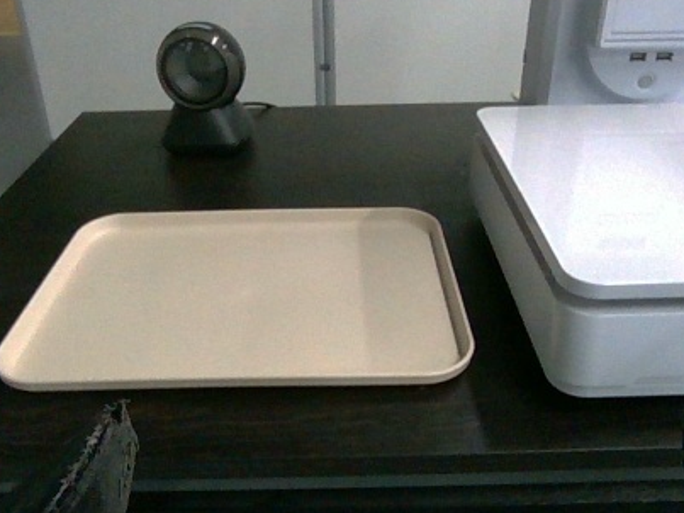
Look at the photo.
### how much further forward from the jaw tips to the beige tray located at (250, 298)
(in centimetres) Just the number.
33.7

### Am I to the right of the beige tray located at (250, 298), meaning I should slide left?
yes

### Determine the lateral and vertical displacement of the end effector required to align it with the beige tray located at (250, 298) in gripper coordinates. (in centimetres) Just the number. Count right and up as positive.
(-7.3, -20.5)

